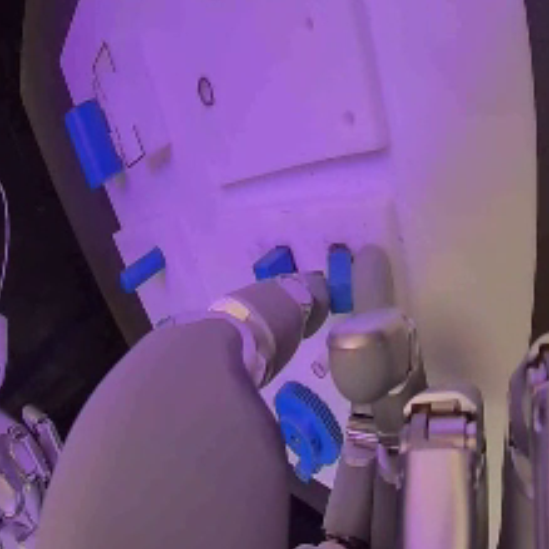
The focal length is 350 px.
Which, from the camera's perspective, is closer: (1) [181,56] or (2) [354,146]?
(2) [354,146]

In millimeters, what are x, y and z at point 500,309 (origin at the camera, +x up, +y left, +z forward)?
(-8, -87, 113)

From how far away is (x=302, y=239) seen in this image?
0.166m

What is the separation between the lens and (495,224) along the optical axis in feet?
0.342

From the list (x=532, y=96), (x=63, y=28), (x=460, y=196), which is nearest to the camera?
(x=532, y=96)

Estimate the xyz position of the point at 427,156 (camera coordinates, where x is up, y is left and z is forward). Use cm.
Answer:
(3.6, -5.3, 11.4)

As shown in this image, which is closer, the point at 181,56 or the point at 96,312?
the point at 181,56

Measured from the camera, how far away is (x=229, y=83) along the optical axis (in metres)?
0.157

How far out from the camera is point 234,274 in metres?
0.230

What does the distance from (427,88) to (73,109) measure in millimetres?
296

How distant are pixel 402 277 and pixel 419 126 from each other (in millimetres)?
52

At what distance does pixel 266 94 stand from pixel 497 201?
0.098 meters

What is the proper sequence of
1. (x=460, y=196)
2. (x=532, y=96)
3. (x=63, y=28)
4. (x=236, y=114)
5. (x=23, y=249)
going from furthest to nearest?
(x=23, y=249) → (x=63, y=28) → (x=236, y=114) → (x=460, y=196) → (x=532, y=96)

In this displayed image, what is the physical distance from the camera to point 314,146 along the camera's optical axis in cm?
13.7

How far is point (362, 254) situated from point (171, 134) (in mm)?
151

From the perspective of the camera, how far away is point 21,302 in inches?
38.78

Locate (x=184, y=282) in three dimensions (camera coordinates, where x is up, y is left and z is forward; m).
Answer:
(-0.004, 0.076, 0.284)

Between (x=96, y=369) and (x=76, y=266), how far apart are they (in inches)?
12.17

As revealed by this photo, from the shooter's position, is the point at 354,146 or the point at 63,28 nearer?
the point at 354,146

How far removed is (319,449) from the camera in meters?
0.224

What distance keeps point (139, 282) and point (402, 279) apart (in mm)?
210

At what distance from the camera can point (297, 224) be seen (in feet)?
0.542

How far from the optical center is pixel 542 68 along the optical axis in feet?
0.252
